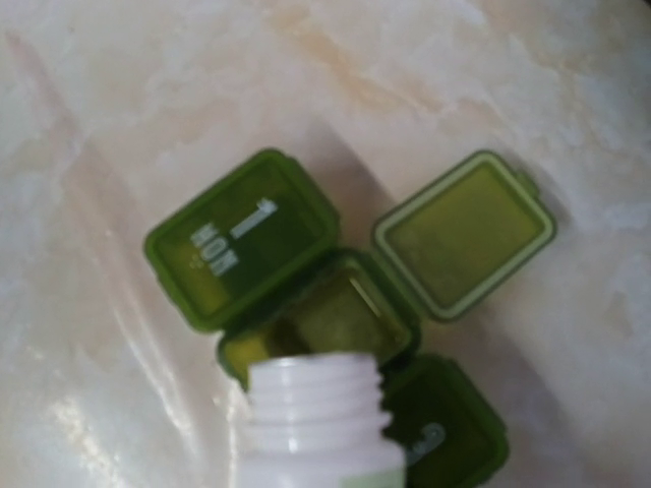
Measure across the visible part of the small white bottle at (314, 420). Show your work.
Actual span ~ 2.3 cm
Opposite edges: (252, 420), (390, 420)
Span in the image = 390 - 252 = 138 px
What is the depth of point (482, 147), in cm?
13.8
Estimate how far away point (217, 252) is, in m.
0.114
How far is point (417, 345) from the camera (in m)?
0.110
